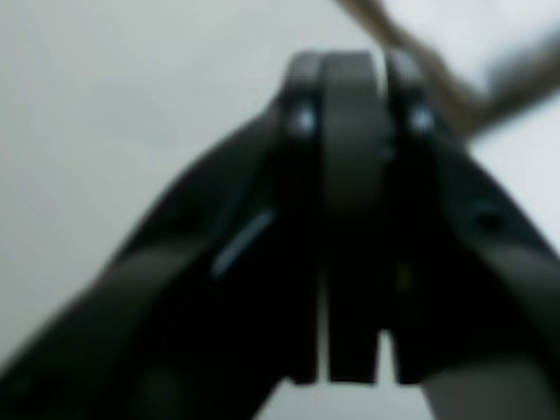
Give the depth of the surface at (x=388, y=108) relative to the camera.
0.107 metres
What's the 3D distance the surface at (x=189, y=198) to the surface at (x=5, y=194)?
0.183 metres
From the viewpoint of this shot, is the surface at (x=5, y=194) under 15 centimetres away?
no
